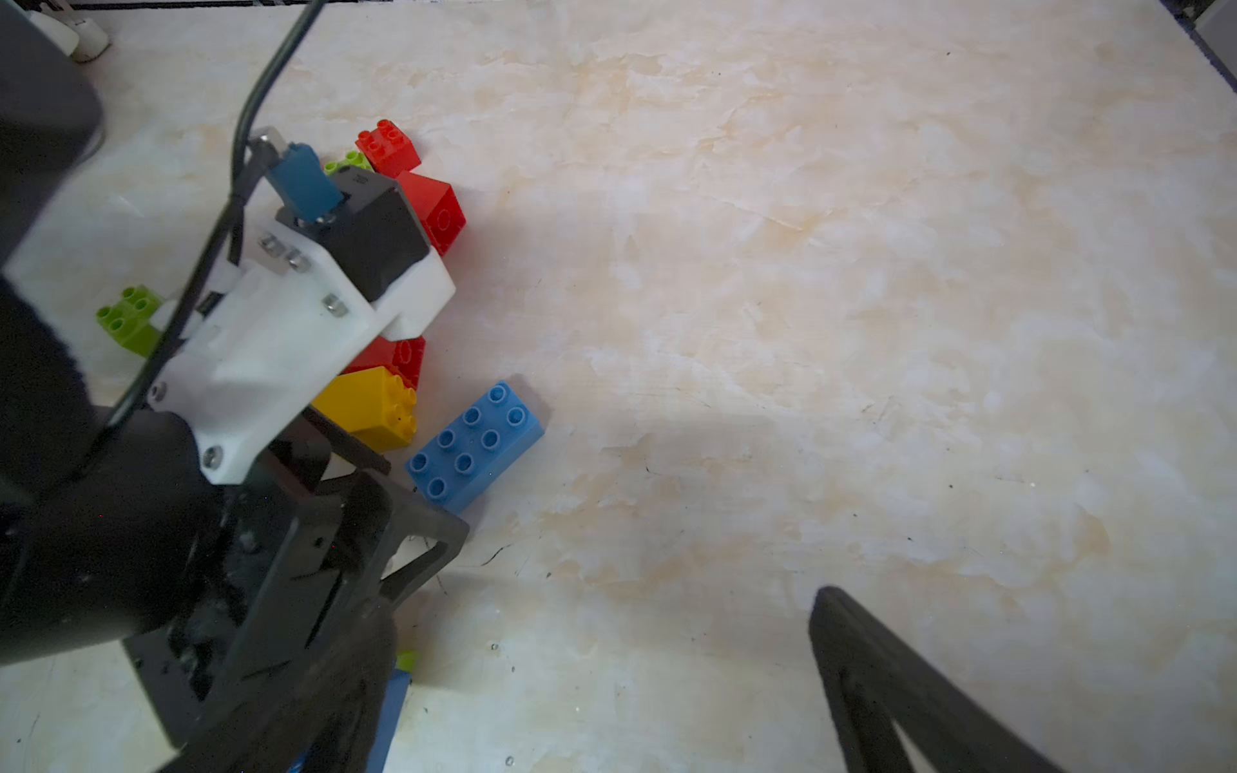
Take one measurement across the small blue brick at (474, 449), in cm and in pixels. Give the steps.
Real size ≈ 3.5 cm
Edges: (451, 423), (497, 476)
Size in the image = √((497 − 451)² + (476 − 423)²) = 70 px
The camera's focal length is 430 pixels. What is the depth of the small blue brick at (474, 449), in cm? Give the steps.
Depth = focal length × real size ÷ size in the image = 430 × 3.5 ÷ 70 = 21.5 cm
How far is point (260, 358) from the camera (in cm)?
13.2
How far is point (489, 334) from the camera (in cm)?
27.2
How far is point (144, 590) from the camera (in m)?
0.112
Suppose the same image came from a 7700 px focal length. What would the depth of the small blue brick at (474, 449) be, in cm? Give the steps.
Depth = focal length × real size ÷ size in the image = 7700 × 3.5 ÷ 70 = 385.0 cm
